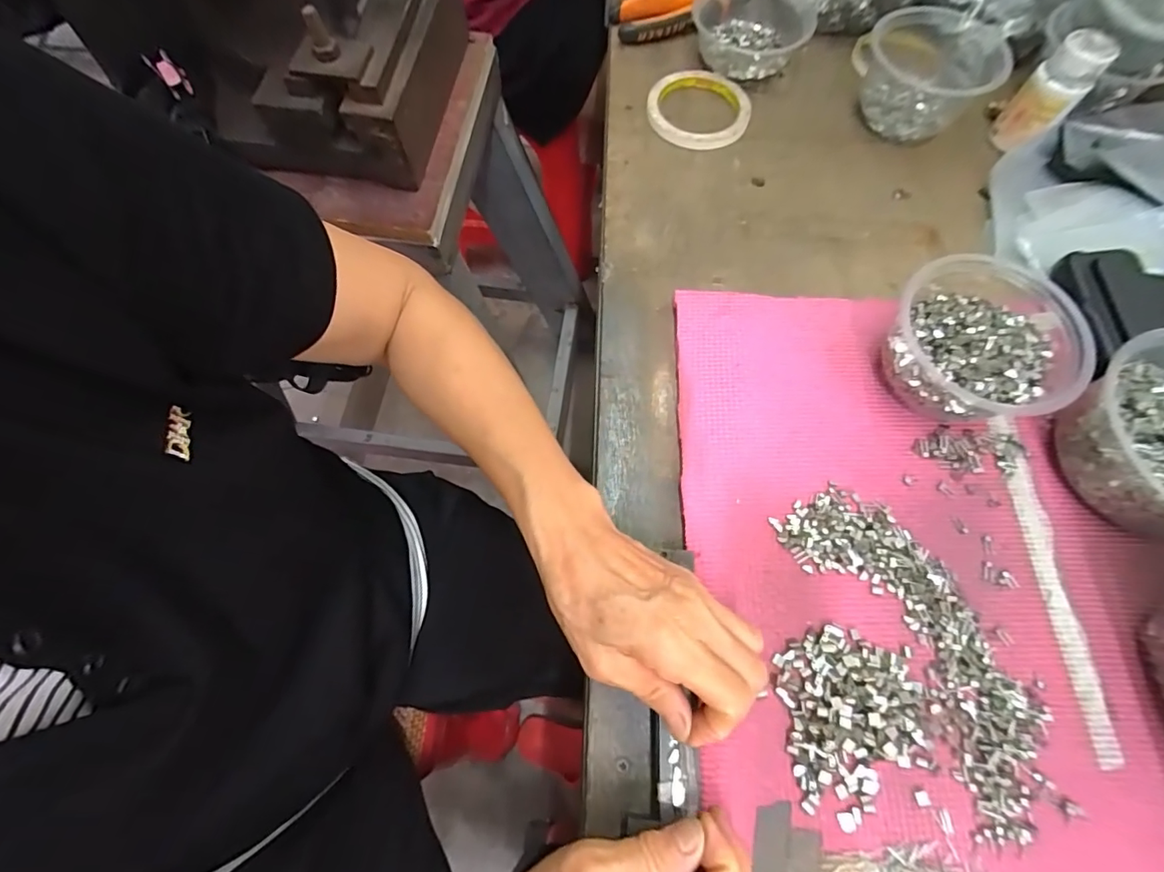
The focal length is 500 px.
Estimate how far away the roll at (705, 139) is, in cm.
48.5
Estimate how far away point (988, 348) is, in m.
0.316
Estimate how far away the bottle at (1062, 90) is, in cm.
43.8
